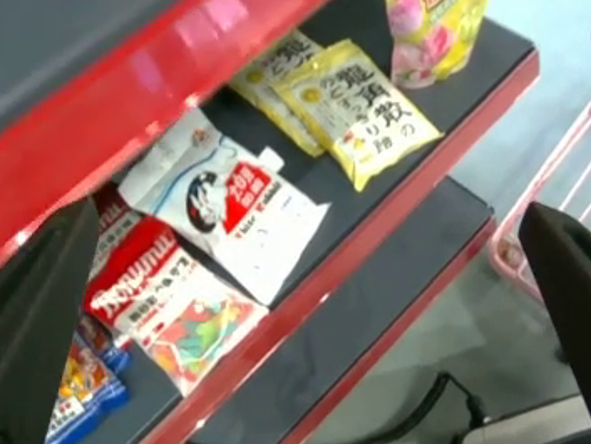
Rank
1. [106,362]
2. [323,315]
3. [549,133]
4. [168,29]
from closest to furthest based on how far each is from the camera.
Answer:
1. [168,29]
2. [106,362]
3. [323,315]
4. [549,133]

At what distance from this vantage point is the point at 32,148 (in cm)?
21.6

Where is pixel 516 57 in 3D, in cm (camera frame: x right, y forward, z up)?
(29.5, 75.5, 21.8)

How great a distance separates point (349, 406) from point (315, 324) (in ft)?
0.59

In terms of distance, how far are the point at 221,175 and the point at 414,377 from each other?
0.63 m

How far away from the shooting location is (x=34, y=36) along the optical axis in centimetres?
23.1

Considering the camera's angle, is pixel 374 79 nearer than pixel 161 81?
No

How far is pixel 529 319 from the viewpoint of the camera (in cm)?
108.6

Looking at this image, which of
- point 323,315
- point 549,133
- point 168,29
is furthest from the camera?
point 549,133

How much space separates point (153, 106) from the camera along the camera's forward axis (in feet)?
0.79

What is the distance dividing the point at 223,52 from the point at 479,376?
3.153 ft

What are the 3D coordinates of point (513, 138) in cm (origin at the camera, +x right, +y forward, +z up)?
(48.4, 125.0, 18.4)

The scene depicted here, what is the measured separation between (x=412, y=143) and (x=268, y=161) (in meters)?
0.18

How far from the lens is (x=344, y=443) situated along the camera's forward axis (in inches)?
39.49

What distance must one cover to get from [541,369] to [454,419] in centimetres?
19.5

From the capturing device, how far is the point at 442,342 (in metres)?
1.07

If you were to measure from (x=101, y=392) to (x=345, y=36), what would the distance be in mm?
553

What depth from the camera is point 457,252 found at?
1038 mm

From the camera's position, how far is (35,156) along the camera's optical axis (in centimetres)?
21.8

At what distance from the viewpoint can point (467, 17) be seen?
69.6 centimetres

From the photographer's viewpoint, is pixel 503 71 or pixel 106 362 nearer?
pixel 106 362

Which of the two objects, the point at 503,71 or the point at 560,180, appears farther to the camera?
the point at 560,180

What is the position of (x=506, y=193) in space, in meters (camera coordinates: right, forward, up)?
(0.445, 1.182, 0.058)
